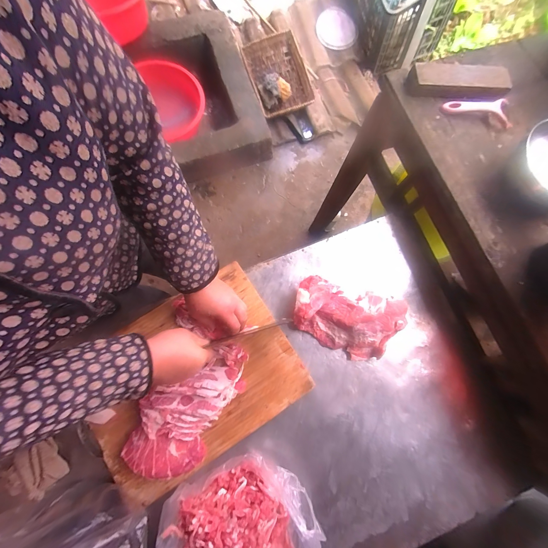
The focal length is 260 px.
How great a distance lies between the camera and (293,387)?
498mm

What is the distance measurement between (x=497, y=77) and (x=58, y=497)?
43.96 inches

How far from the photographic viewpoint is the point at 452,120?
1.674 ft

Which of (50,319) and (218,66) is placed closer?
(50,319)

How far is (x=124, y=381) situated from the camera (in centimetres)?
32.2

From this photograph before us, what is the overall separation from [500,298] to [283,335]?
401 mm

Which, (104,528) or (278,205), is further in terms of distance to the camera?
(278,205)

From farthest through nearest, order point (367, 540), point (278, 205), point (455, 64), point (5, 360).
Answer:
point (278, 205) → point (455, 64) → point (367, 540) → point (5, 360)

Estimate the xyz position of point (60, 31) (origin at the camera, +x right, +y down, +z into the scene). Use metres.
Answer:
(-0.144, -0.164, 0.174)

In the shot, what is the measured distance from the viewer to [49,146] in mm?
176

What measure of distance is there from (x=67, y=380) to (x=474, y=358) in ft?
2.343

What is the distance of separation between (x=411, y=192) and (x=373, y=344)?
0.370 m

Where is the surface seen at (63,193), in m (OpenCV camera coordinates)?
(-0.162, -0.062, 0.197)

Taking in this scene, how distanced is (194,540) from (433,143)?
2.693ft

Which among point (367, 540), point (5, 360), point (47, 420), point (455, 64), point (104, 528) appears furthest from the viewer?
point (455, 64)

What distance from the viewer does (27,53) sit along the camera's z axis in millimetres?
149

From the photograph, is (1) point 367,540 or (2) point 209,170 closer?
(1) point 367,540

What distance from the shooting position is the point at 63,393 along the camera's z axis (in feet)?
0.912

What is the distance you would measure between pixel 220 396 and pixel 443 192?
0.570 meters

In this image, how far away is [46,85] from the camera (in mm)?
162

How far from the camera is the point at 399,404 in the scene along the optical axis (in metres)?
0.523

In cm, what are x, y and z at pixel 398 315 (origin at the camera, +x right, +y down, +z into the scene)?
(24.1, 8.0, 49.9)

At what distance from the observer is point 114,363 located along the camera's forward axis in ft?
1.048
